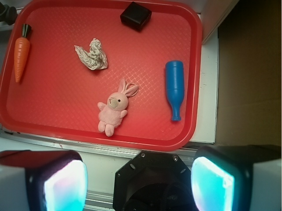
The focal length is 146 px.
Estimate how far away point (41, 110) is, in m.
0.294
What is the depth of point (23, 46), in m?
0.290
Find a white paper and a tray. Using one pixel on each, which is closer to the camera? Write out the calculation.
White paper: at (92, 54), depth ≈ 26.1 cm
Tray: at (53, 123), depth ≈ 29.1 cm
Comparison: 26.1 < 29.1
Closer to the camera: white paper
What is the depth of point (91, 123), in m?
0.288
